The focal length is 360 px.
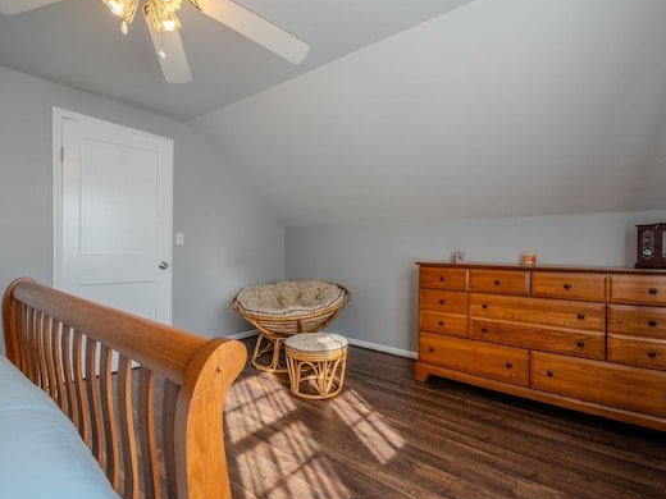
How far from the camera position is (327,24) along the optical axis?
193 centimetres

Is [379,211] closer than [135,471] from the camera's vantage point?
No

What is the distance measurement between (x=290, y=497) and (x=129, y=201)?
2.54 meters

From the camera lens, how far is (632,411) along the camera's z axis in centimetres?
195

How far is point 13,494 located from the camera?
22.3 inches

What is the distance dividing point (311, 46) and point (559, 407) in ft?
9.15

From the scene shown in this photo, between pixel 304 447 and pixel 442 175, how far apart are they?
2.12 m

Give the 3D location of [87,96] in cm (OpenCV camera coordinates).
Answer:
(-187, -116, 277)

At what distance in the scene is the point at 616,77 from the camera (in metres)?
1.82

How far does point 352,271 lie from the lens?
3811mm

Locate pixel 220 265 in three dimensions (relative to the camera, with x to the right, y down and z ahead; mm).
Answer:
(-1155, 168, 3697)

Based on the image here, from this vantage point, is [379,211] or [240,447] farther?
[379,211]

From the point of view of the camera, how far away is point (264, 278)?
4168mm

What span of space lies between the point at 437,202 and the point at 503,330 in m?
1.20

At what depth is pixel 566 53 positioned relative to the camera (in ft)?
5.95

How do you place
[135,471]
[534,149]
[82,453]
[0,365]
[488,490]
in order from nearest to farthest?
1. [82,453]
2. [135,471]
3. [0,365]
4. [488,490]
5. [534,149]

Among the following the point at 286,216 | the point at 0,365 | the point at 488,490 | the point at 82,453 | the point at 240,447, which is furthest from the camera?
the point at 286,216

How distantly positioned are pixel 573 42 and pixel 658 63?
40 cm

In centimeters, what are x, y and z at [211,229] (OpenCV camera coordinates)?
(-122, -20, 362)

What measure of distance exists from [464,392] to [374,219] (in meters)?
1.78

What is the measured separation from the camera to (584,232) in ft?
8.54

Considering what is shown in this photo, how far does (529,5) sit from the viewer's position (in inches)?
66.5

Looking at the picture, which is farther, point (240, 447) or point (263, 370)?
point (263, 370)
